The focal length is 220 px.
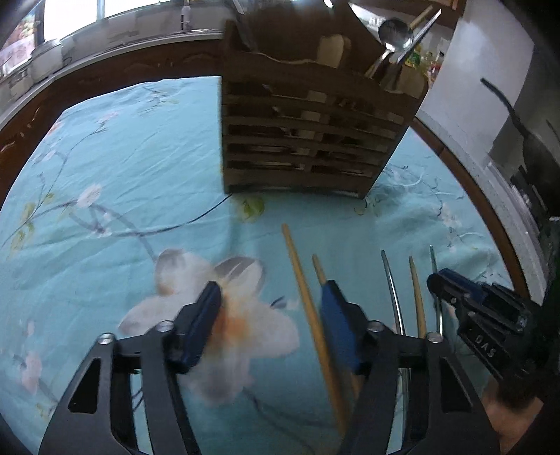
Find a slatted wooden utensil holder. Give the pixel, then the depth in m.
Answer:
(308, 129), 0.139 m

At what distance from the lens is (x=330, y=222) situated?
0.588 ft

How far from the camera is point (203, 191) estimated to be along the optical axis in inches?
7.02

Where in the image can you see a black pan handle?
(514,117)

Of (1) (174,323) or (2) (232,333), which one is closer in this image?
(1) (174,323)

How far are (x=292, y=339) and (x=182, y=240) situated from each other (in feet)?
0.335

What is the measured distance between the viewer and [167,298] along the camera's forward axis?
0.124m

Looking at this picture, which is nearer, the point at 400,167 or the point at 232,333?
the point at 232,333

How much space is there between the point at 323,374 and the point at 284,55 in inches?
9.11

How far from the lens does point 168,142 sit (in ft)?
0.696

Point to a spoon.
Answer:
[393, 33]

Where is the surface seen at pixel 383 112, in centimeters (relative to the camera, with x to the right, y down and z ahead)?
(8.3, -8.5, 12.5)

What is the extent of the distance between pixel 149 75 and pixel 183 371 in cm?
124.1

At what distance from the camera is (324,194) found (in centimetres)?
19.8

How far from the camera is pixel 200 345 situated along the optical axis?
79mm

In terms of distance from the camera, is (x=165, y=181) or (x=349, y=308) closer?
(x=349, y=308)

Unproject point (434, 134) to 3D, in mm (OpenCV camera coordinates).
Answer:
(377, -217, 349)

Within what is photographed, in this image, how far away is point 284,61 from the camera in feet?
0.314

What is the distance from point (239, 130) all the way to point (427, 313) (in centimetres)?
21.1

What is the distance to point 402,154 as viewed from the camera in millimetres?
284
